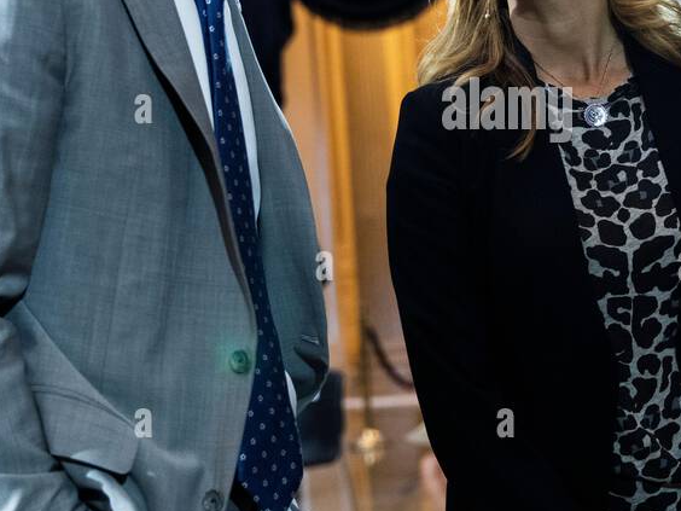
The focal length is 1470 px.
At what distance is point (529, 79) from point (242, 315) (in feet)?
2.06

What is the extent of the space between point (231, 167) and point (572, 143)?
1.74 ft

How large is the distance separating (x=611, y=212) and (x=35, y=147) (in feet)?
2.73

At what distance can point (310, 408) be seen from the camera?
6.05m

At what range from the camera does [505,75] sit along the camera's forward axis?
7.30ft

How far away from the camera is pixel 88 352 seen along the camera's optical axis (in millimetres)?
1824

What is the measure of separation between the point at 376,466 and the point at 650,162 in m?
8.01

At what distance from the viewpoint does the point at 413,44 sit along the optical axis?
46.8 feet

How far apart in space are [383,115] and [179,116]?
41.7 ft

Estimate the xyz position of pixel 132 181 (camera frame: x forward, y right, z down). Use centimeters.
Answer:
(186, -26, -9)

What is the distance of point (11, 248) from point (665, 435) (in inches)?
37.6

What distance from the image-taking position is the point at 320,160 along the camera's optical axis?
45.9ft

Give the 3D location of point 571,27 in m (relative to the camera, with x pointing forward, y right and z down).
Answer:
(2.26, 0.36, -0.36)

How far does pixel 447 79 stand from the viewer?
2.24m

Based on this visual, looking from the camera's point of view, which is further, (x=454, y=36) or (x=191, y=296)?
(x=454, y=36)

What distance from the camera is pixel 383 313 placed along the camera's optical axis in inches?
573

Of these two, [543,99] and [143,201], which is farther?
[543,99]

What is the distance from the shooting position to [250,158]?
2.09 meters

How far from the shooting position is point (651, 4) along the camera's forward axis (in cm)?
231

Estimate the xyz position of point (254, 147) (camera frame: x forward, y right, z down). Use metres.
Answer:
(2.10, -0.12, -0.15)

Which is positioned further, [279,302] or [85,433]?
[279,302]
